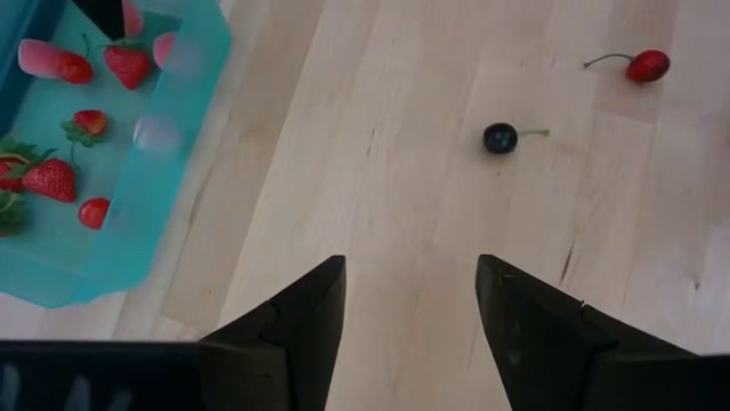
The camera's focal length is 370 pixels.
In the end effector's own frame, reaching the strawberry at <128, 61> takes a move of 208 millimetres left, 68 millimetres up and 228 millimetres forward.
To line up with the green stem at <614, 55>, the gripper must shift right.
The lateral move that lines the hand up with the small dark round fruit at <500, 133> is 87 millimetres right.
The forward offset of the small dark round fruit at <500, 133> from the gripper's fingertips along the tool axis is 181 millimetres.
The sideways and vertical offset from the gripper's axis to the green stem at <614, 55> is 186 millimetres right and 72 millimetres up.
